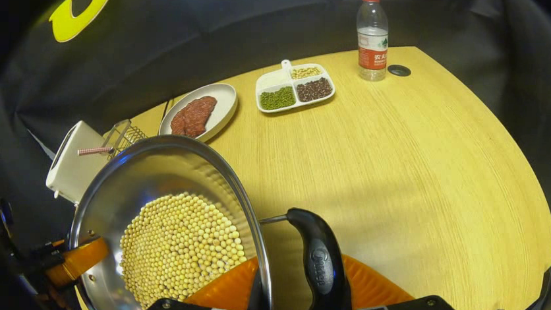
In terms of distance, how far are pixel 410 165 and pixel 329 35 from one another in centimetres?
38.5

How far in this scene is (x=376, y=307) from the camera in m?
0.058

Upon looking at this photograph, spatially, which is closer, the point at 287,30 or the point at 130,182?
the point at 130,182

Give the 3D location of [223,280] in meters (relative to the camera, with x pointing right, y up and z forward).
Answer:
(-0.032, -0.080, 0.099)

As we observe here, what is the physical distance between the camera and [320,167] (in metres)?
0.258

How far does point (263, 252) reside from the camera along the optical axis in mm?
107

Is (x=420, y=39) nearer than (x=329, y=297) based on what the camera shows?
No

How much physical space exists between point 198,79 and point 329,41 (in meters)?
0.352

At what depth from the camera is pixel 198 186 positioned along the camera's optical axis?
213mm

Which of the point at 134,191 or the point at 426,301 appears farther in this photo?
the point at 134,191

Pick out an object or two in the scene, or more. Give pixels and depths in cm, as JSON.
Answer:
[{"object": "wooden table", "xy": [399, 177], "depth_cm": 21.5}, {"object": "pot", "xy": [155, 164], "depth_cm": 21.6}]

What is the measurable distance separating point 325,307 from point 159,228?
0.198 metres

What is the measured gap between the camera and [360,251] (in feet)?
0.587

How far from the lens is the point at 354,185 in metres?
0.229

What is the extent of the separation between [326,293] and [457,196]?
0.203m

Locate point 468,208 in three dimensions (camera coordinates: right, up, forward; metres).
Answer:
(0.218, -0.064, 0.158)

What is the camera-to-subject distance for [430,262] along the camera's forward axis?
0.143 meters

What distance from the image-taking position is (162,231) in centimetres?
19.9
